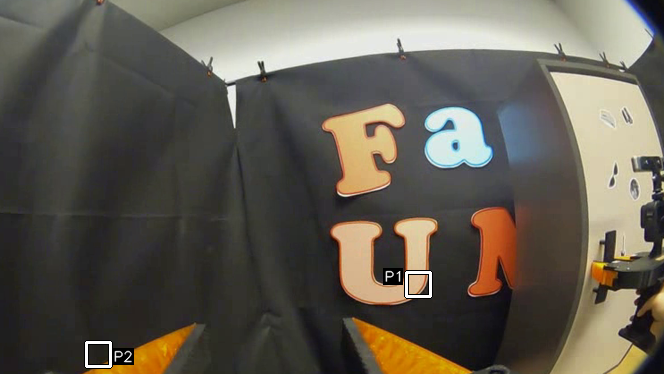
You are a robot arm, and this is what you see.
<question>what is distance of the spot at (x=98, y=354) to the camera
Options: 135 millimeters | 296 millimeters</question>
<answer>296 millimeters</answer>
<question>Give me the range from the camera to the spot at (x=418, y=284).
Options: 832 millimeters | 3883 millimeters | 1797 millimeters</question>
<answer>832 millimeters</answer>
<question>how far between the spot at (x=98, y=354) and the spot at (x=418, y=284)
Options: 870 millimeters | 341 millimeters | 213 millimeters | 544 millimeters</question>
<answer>870 millimeters</answer>
